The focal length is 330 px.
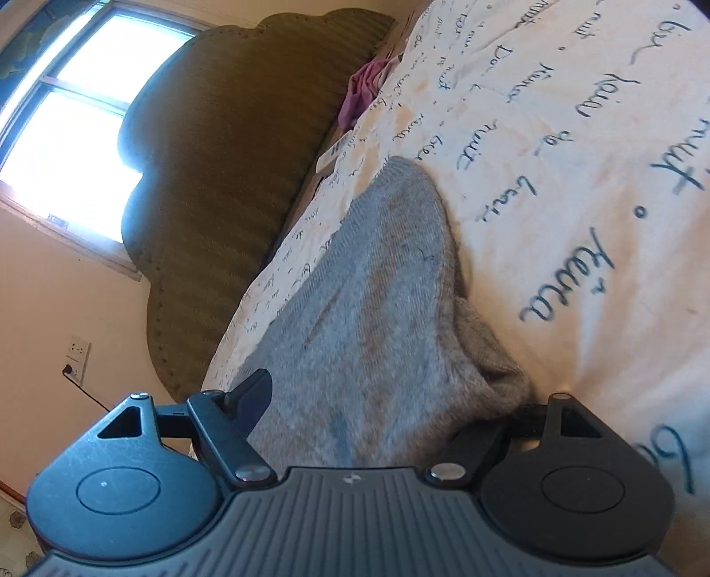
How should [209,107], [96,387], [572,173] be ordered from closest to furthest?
1. [572,173]
2. [96,387]
3. [209,107]

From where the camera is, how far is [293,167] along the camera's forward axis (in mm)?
1137

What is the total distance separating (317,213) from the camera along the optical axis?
0.510 m

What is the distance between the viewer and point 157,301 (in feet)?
3.013

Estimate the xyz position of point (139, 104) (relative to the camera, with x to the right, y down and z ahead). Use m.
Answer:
(-0.810, -0.723, 0.865)

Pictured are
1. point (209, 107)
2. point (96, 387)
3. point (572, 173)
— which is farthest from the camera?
point (209, 107)

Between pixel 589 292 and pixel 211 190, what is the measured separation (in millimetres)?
1130

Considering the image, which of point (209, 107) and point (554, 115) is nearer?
point (554, 115)

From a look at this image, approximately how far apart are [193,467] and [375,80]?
80.3 centimetres

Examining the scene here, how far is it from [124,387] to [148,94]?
3.509 ft

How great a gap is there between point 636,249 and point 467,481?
103 mm

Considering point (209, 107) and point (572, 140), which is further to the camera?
point (209, 107)

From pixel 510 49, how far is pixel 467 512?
0.309m

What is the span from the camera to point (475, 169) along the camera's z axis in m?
0.201

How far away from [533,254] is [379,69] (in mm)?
744

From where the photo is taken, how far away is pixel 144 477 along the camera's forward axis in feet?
0.151

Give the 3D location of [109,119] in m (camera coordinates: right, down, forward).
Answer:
(-0.993, -0.720, 0.892)

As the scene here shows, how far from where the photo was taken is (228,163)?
1025 mm

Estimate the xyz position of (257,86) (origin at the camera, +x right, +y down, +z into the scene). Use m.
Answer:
(-0.397, -0.847, 1.073)

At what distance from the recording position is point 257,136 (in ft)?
3.525

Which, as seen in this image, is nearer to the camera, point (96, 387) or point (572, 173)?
point (572, 173)

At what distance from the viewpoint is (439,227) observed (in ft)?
0.620

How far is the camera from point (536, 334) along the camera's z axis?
0.122m
